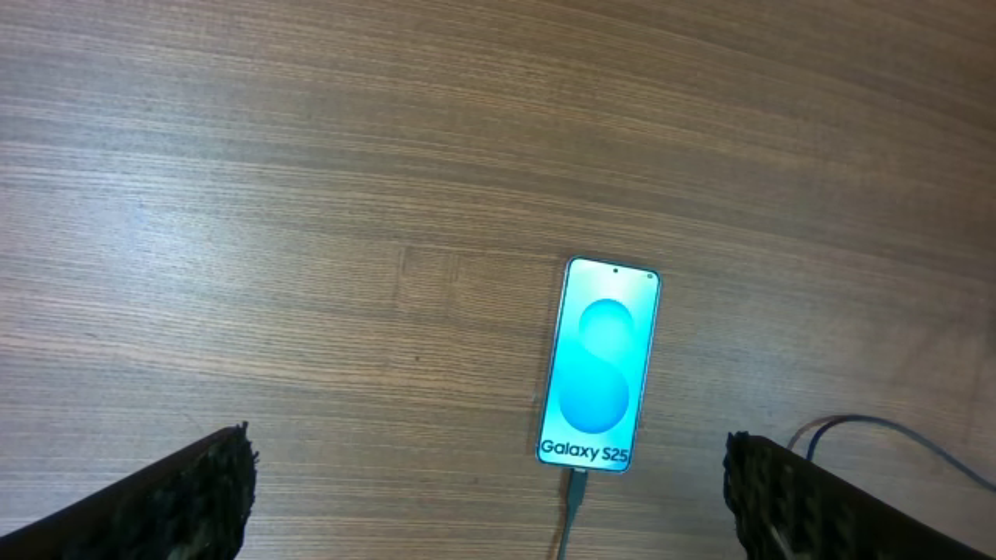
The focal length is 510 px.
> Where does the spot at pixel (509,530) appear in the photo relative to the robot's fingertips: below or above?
In the photo, the spot at pixel (509,530) is below the robot's fingertips.
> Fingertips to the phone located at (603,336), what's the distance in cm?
From the fingertips, the distance to the phone located at (603,336) comes to 27.0 cm.
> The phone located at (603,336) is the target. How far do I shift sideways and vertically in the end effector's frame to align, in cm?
To line the gripper up with the phone located at (603,336) in its own frame, it should move 7.3 cm right and 11.9 cm down.
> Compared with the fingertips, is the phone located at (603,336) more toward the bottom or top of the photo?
The phone located at (603,336) is closer to the top edge than the fingertips.
